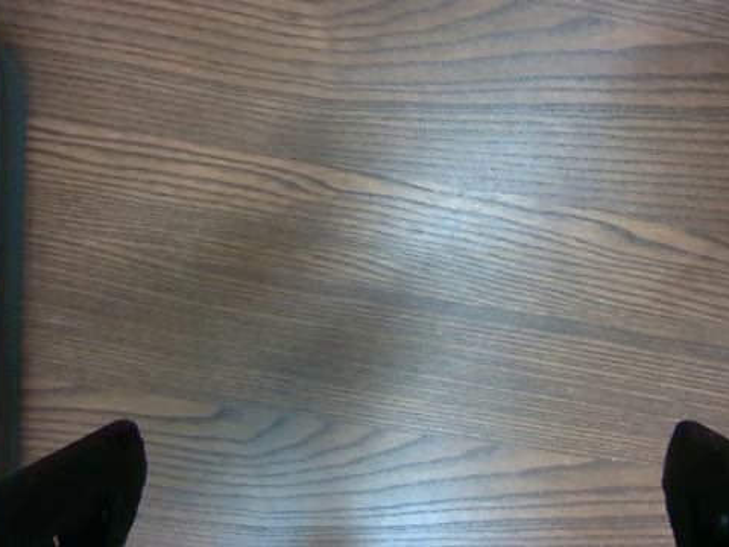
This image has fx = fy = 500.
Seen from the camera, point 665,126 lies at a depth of 31 cm.
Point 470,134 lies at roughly 31 cm from the camera.
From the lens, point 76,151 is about 31 cm away.
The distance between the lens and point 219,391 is 33 cm.
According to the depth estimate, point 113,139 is 31 cm from the camera.
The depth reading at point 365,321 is 32 cm.
